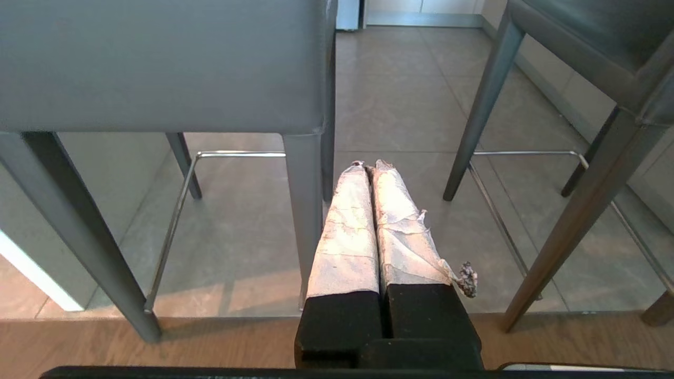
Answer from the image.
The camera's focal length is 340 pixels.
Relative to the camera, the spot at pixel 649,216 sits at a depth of 1007 mm.
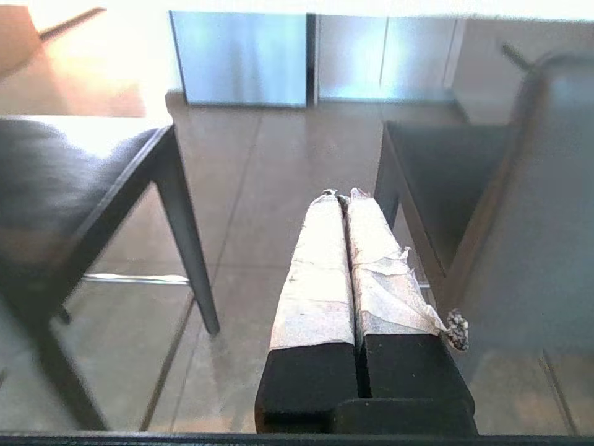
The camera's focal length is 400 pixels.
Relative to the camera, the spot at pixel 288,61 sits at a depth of 1941 mm.
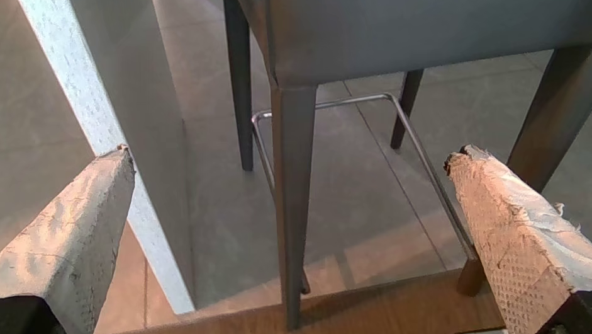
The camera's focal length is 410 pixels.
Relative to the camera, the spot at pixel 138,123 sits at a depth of 531 mm.
